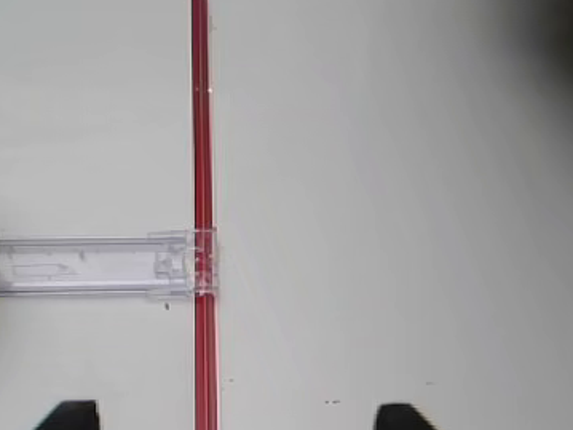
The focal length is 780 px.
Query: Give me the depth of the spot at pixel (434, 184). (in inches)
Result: 17.7 inches.
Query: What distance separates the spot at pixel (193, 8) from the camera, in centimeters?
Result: 52.9 centimeters.
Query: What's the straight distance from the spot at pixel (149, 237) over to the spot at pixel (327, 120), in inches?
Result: 5.3 inches.
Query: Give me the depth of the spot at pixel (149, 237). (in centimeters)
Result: 41.1 centimeters.
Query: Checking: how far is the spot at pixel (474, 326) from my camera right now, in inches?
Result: 15.5 inches.
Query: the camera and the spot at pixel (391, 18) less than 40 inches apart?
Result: Yep.
